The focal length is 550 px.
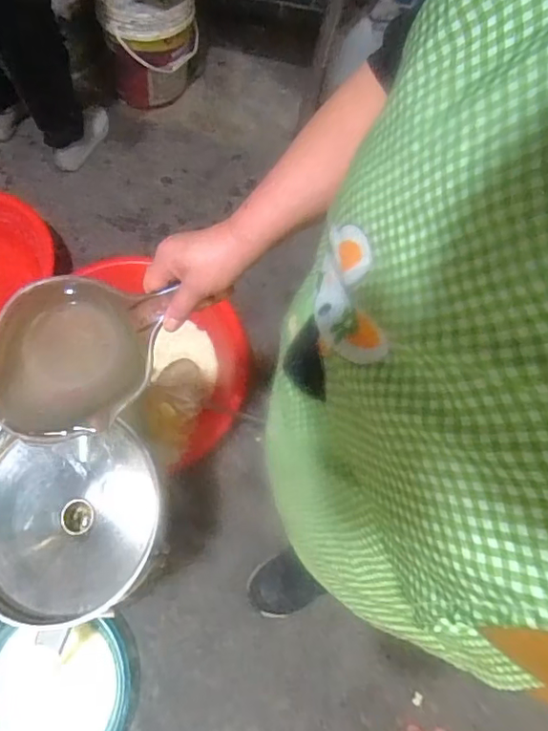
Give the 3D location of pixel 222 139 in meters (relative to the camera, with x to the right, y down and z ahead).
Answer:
(-0.180, -0.788, 1.781)

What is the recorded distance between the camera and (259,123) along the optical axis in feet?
5.98

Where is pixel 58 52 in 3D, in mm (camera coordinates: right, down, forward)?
(-618, -907, 1367)

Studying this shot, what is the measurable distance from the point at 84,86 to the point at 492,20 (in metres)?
1.67

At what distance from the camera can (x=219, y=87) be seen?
5.992 feet

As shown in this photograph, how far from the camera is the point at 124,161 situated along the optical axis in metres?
1.62

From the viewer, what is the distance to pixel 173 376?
1275 mm

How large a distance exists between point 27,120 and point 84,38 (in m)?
0.34

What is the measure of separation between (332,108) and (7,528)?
628 mm

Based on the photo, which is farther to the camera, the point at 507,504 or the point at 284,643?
the point at 284,643

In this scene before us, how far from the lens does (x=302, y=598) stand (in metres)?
1.24

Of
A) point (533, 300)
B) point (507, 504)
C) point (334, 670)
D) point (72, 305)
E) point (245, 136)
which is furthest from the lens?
point (245, 136)

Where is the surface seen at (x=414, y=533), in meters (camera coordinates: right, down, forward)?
(0.058, 0.070, 0.280)

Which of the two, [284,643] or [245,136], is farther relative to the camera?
[245,136]

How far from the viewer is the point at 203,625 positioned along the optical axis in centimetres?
122.5

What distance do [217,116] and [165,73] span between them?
25.9cm

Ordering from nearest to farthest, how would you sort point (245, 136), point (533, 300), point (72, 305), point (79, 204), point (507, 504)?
point (533, 300) → point (507, 504) → point (72, 305) → point (79, 204) → point (245, 136)

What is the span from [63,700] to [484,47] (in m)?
1.23

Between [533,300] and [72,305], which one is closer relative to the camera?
[533,300]

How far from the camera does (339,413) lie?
0.34 m

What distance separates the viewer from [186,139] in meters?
1.74

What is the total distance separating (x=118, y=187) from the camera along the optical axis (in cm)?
157.2

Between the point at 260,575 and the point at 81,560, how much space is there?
56.0 centimetres
